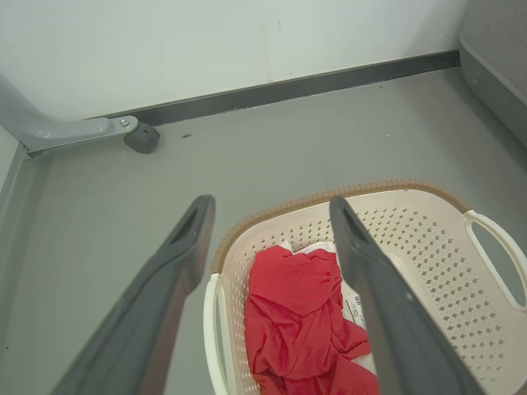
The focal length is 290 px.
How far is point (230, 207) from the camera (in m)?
0.499
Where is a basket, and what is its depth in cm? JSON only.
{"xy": [419, 221], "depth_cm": 36.3}
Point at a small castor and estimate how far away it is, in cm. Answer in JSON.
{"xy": [143, 139], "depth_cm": 54.2}
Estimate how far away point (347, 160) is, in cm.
54.3
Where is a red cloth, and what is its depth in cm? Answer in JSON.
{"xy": [304, 340], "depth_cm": 33.6}
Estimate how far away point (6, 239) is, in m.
0.444
